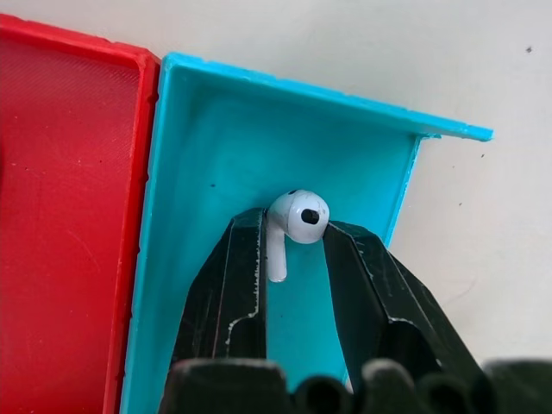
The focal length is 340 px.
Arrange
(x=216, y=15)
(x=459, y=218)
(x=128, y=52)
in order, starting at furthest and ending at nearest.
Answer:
1. (x=459, y=218)
2. (x=216, y=15)
3. (x=128, y=52)

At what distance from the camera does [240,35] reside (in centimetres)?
9.1

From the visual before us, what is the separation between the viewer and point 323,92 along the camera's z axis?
0.07 meters

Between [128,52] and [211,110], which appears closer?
[128,52]

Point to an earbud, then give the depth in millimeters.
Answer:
(293, 227), 91 millimeters

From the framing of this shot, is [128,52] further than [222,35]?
No

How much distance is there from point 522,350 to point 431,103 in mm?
103

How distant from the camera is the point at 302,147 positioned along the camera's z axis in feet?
0.32

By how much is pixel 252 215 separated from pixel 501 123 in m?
0.08

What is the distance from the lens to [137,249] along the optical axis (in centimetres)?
7.5

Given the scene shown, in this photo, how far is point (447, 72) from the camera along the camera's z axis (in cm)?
10.0

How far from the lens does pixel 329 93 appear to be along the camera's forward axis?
6.8 cm

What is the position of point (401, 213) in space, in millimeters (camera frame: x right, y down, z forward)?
(41, 2, 108)

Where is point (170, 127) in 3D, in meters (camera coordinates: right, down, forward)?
(-0.022, -0.017, 0.073)

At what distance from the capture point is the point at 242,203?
99 millimetres

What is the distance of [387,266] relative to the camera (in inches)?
2.81

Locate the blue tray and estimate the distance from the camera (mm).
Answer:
(216, 156), 95 mm

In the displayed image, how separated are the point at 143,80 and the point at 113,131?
0.03m

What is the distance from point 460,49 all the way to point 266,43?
0.188ft
